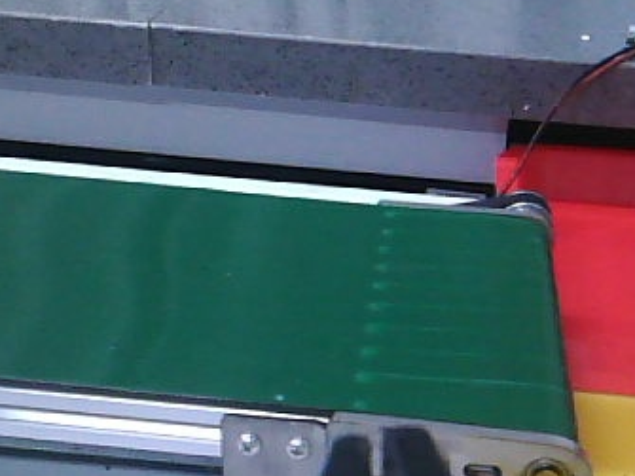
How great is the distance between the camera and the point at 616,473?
36.3 cm

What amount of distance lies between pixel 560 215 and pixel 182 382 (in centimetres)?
32.8

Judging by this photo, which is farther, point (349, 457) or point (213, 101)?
point (213, 101)

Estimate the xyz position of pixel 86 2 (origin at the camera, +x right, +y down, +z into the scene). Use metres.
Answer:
(-0.145, -0.148, 0.602)

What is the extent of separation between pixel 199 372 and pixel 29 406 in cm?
5.4

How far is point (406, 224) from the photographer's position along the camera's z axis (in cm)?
40.3

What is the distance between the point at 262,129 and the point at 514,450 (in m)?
0.356

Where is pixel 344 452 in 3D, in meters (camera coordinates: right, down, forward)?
(0.003, 0.024, 0.106)

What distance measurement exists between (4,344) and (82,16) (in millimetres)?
309

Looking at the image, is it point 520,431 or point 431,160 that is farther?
point 431,160

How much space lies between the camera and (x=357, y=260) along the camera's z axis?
37.5 cm

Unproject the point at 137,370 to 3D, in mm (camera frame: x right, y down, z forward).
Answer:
(-58, 43, 308)

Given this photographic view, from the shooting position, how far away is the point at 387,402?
0.295m

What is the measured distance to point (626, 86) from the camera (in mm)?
530

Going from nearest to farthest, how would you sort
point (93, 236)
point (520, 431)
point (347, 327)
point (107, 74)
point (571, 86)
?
point (520, 431) < point (347, 327) < point (93, 236) < point (571, 86) < point (107, 74)

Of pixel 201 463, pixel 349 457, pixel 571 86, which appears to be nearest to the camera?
pixel 349 457

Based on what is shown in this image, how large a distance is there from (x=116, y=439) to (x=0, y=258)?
4.16 inches

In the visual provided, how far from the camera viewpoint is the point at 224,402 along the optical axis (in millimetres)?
296

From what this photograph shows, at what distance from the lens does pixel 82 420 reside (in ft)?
0.987

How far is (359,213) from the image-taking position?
1.349 feet

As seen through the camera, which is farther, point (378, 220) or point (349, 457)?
point (378, 220)

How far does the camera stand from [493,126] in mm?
567

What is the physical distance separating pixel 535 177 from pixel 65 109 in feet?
0.990
